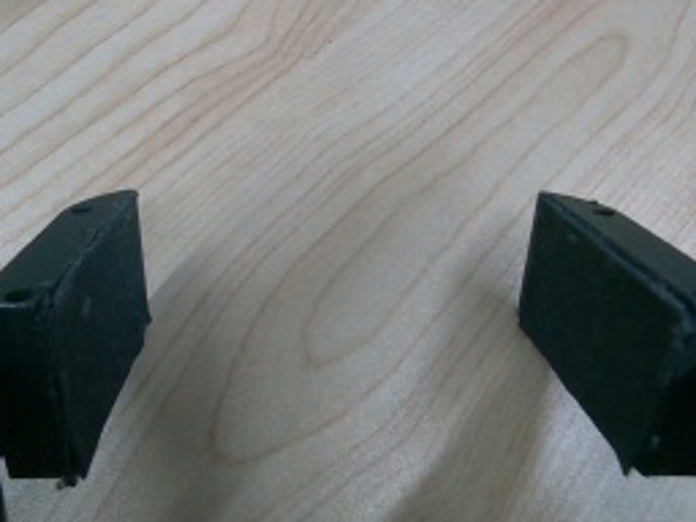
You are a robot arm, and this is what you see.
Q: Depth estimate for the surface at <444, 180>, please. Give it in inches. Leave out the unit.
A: 4.7
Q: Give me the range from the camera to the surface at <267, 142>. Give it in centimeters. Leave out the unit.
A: 12.0
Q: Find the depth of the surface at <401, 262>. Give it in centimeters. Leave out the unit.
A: 11.1
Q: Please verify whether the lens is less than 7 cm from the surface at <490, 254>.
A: nope
